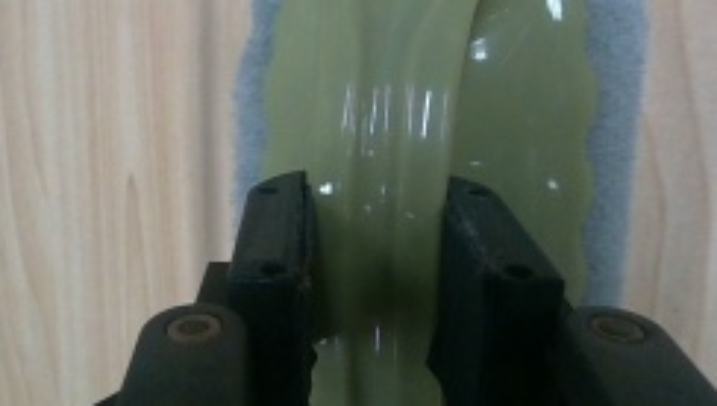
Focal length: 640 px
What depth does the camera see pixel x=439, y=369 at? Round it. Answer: Maybe 0.09 metres.
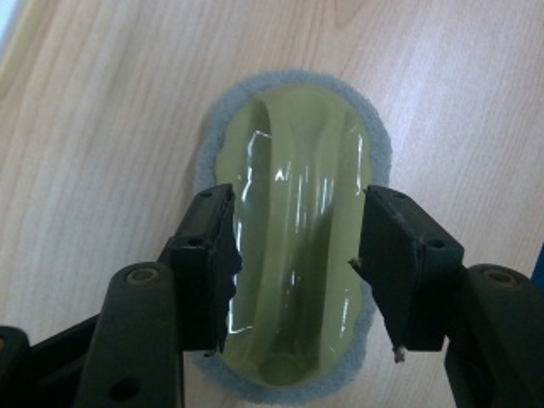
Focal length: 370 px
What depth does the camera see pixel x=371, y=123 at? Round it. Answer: Maybe 0.15 metres.
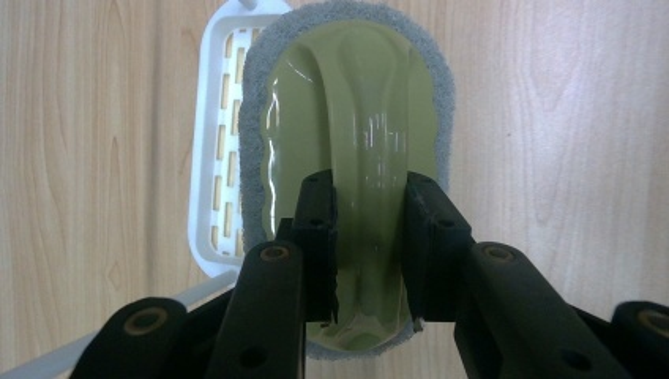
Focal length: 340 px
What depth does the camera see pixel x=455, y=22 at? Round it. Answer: Maybe 0.19 metres.
